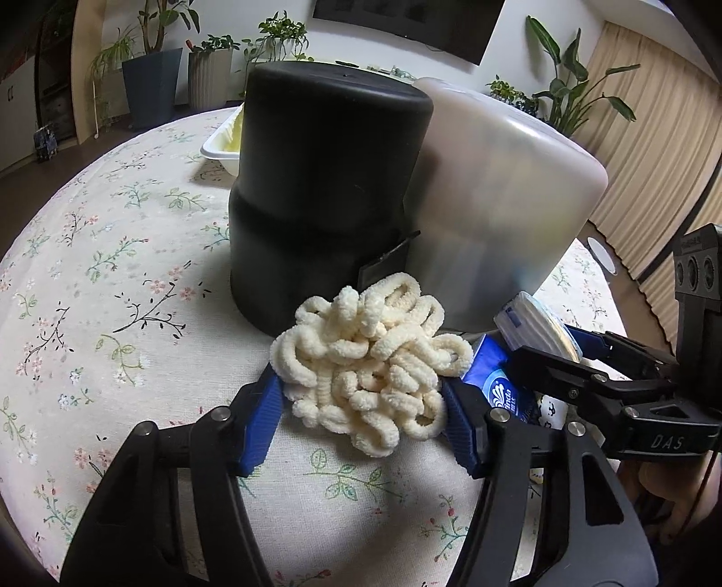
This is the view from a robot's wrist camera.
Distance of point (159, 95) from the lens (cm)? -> 103.1cm.
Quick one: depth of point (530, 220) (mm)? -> 102mm.
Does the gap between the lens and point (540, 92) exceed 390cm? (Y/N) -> N.
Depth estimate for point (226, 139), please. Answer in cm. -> 19.7cm.
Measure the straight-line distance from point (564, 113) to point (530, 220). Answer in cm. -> 278.5cm.
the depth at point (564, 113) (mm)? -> 1601mm.
